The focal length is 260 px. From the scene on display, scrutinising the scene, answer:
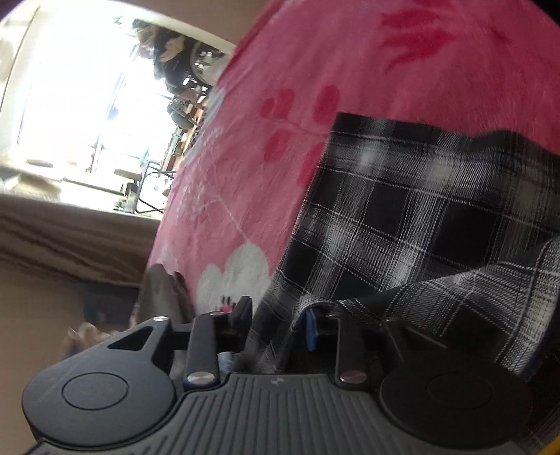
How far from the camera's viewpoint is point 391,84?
0.497 ft

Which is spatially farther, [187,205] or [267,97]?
[187,205]

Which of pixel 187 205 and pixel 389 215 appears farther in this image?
pixel 187 205

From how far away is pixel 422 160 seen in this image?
129mm

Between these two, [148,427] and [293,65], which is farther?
[293,65]

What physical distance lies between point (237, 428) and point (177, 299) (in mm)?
347

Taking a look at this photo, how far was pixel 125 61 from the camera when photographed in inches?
74.84

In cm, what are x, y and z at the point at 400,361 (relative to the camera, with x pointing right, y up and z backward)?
(3.3, -3.3, -6.1)

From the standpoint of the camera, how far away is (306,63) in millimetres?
245

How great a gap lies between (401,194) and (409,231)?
0.023 meters

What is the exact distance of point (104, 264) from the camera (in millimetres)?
1404

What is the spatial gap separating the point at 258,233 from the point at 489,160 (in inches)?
7.94

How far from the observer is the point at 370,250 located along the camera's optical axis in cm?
14.8

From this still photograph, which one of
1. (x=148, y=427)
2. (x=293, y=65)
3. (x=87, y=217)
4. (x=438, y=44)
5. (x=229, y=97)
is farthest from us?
(x=87, y=217)

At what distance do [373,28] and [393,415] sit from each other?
10.83 inches

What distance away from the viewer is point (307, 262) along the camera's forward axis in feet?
0.619

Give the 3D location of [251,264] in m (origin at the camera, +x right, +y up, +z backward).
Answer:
(-0.030, -0.022, -0.248)

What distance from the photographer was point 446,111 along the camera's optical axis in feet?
0.385

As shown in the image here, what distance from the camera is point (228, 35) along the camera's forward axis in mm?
1082

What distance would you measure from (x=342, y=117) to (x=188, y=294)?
31.8cm

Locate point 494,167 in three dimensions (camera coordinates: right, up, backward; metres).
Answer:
(0.105, 0.037, -0.093)

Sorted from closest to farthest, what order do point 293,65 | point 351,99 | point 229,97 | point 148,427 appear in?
1. point 148,427
2. point 351,99
3. point 293,65
4. point 229,97

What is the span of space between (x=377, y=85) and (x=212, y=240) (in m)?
0.263
